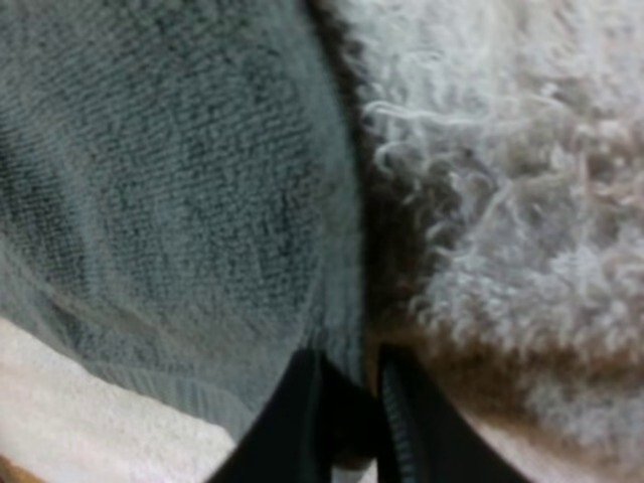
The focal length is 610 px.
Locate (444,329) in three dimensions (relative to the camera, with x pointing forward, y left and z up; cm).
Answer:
(11.0, -2.1, -1.4)

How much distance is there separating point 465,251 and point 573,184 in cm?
2.1

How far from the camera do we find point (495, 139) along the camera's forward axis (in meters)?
0.088

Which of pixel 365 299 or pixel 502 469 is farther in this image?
pixel 365 299

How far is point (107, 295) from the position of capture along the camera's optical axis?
18.1 cm

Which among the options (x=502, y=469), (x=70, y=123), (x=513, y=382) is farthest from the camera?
(x=70, y=123)

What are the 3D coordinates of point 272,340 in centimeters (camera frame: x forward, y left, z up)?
(14.1, 1.3, -2.1)

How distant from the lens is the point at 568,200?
86 millimetres

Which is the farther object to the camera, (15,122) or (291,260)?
(15,122)

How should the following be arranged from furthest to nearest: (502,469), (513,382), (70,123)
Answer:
1. (70,123)
2. (513,382)
3. (502,469)

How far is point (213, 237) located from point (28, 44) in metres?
0.070

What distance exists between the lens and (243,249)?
5.29 inches

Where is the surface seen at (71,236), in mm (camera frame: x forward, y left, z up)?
(183, 76, 4)

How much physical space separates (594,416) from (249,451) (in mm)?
59

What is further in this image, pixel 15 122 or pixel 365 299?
pixel 15 122

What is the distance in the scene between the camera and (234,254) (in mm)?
137

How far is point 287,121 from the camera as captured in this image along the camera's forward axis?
11.3 cm

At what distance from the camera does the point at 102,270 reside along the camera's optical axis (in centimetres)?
17.7

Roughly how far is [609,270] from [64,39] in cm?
12.6

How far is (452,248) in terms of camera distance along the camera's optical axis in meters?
0.101

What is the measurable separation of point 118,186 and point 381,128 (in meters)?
0.084

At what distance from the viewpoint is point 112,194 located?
0.524 ft
